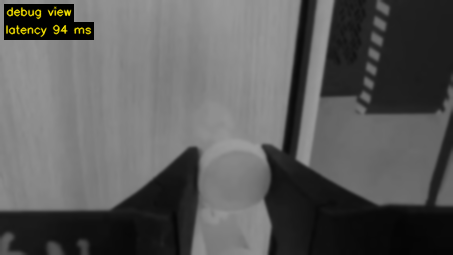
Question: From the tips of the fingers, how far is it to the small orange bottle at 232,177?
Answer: 2.5 cm.

